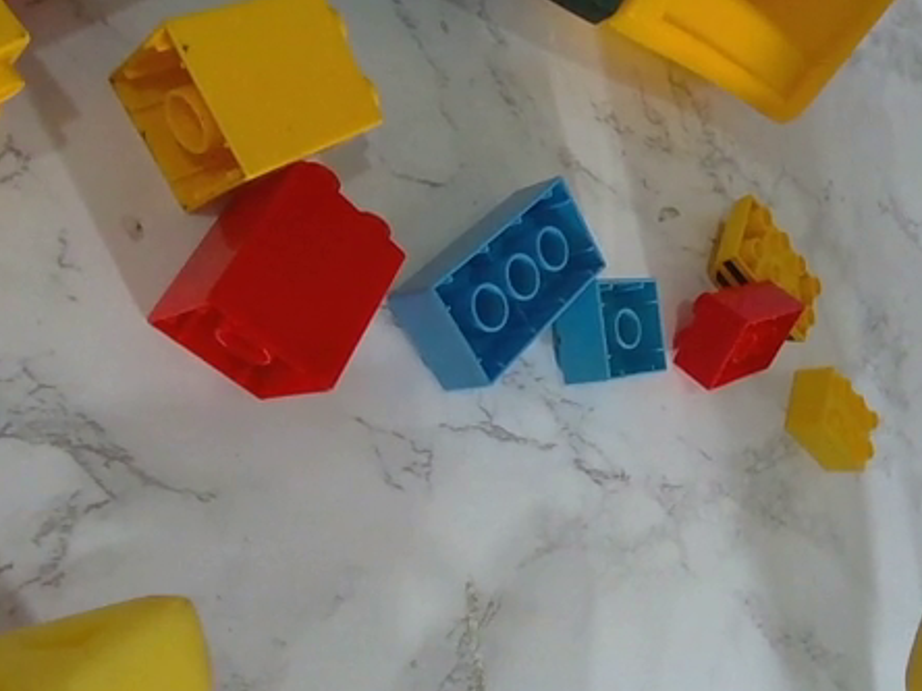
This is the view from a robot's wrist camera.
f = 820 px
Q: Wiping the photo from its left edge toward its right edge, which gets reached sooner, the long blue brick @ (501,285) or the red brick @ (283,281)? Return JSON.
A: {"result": "the red brick"}
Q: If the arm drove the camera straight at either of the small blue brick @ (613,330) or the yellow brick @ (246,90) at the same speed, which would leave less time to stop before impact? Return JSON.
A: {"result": "the yellow brick"}
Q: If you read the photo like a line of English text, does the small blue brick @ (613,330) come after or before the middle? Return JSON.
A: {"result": "after"}
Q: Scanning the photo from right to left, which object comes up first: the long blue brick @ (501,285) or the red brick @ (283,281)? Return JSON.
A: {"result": "the long blue brick"}
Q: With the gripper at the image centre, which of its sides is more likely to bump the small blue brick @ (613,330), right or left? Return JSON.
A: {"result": "right"}
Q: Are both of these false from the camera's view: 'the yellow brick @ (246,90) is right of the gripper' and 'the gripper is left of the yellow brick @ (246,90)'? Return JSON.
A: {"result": "yes"}
